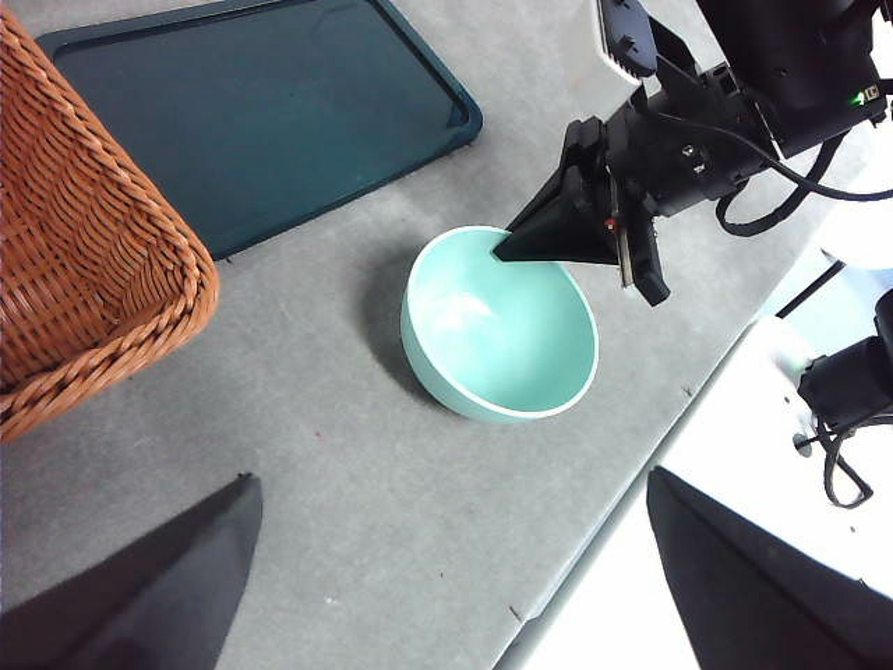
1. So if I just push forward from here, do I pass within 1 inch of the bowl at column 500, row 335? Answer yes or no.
no
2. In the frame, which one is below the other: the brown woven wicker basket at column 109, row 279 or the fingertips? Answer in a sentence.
The fingertips appear below the brown woven wicker basket at column 109, row 279 in the frame.
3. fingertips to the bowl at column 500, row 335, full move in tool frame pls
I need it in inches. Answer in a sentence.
The gripper should go 1.1 inches right, 3.0 inches down and 11.3 inches forward.
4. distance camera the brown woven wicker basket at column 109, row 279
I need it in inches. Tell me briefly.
Depth: 11.9 inches.
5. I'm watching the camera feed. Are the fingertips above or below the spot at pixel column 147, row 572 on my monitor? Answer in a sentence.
The fingertips appear above the spot at pixel column 147, row 572 in the photo.
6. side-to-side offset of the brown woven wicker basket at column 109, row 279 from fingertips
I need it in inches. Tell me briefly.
6.5 inches left, roughly.
